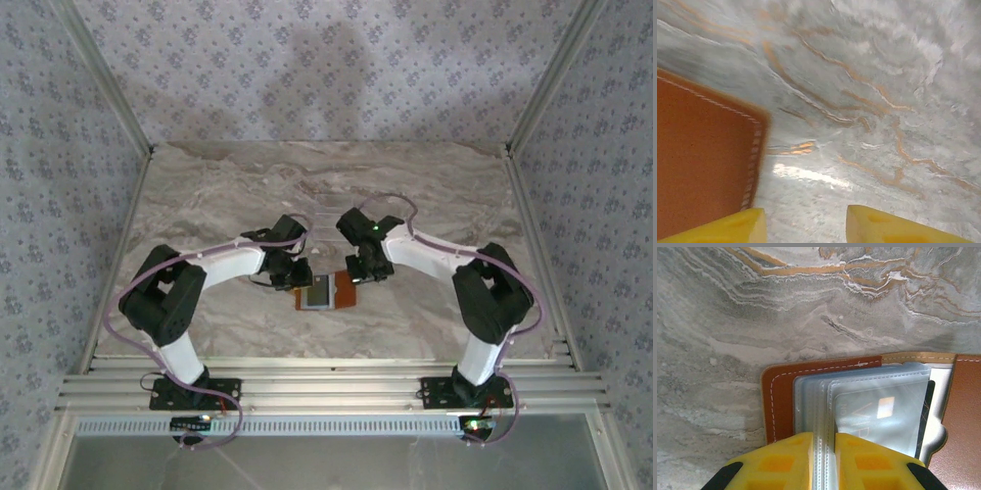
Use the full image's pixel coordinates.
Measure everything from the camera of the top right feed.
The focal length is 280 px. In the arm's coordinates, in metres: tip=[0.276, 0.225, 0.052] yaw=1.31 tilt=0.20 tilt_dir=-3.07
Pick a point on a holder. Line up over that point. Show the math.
Holder: at (696, 159)
Where the gripper would land: (811, 167)
Gap right in the picture ≈ -0.053 m
Gap up in the picture ≈ 0.006 m
Picture right, in the arm's axes = (cos(yaw), sin(yaw)) = (cos(1.31), sin(1.31)) = (0.258, 0.966)
Picture up, in the arm's axes = (-sin(yaw), cos(yaw)) = (-0.966, 0.258)
Move = gap right · picture right + gap up · picture up = -0.053 · (0.258, 0.966) + 0.006 · (-0.966, 0.258) = (-0.019, -0.050) m
Goal = tip + move = (0.276, 0.225) + (-0.019, -0.050) = (0.257, 0.175) m
Length of the move = √((-0.019)² + (-0.050)²) = 0.053 m
Lined up before the move (within 0.02 m)? 0.053 ≥ 0.02, so no
